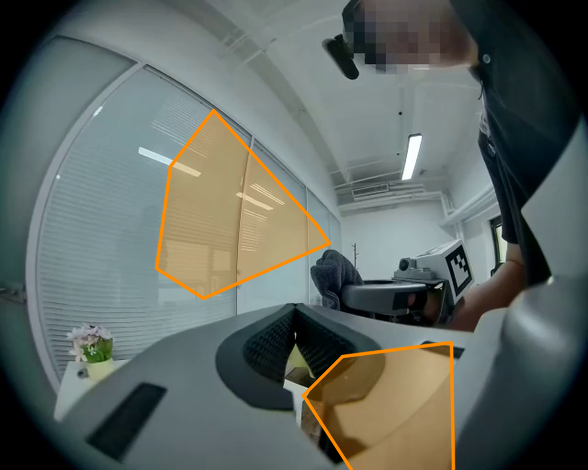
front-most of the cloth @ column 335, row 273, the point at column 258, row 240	the cloth @ column 335, row 273
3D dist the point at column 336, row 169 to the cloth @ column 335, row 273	3.18 m
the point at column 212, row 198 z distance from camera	0.76 m
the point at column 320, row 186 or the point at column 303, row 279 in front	the point at column 303, row 279
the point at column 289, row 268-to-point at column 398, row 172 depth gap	1.07 m
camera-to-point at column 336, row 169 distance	2.80 m
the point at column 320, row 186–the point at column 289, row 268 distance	1.63 m
